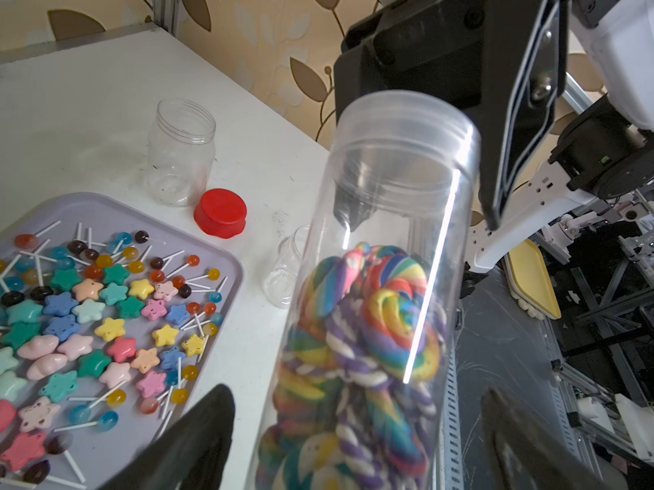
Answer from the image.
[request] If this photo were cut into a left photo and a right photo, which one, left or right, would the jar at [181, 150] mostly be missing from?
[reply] right
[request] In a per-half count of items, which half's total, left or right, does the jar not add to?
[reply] right
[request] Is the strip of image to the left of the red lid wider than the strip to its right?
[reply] no
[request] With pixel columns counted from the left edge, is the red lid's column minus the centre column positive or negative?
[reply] negative
